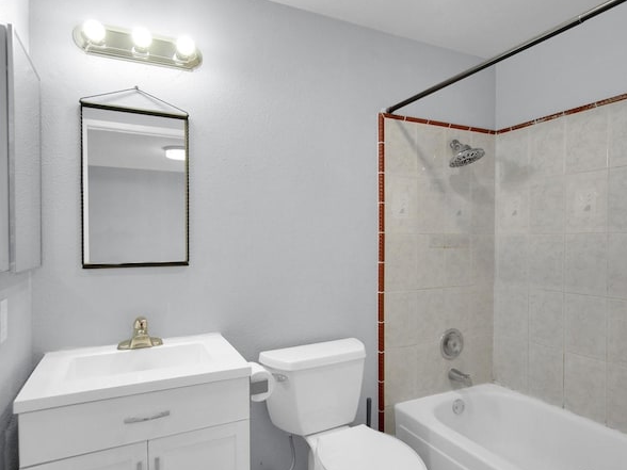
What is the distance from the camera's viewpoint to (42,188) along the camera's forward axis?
155cm

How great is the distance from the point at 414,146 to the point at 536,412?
64.4 inches

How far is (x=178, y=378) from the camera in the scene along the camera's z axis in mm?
1282

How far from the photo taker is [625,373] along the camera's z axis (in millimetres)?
1812

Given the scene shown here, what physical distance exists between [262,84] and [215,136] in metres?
0.35

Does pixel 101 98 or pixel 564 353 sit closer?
pixel 101 98

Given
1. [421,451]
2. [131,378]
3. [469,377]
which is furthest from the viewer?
[469,377]

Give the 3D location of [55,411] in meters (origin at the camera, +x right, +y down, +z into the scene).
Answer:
(-0.75, 0.51, 1.16)

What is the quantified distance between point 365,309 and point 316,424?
0.64 metres

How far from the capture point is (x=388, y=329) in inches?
85.9

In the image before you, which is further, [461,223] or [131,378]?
[461,223]

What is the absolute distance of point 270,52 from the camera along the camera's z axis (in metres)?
1.93

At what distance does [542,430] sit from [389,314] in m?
1.03

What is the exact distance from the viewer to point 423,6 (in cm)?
196

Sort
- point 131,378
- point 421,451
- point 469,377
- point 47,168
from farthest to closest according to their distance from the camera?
1. point 469,377
2. point 421,451
3. point 47,168
4. point 131,378

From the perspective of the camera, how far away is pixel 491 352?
2510mm

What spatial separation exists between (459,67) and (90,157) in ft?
6.86

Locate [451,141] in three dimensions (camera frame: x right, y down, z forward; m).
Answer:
(0.83, -0.56, 2.37)

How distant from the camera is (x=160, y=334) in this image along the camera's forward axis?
67.8 inches

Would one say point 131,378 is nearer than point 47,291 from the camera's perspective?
Yes

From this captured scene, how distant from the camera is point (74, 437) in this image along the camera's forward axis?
118cm

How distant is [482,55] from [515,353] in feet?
6.09

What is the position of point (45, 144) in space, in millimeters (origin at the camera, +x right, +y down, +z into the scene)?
(-1028, -347, 1558)
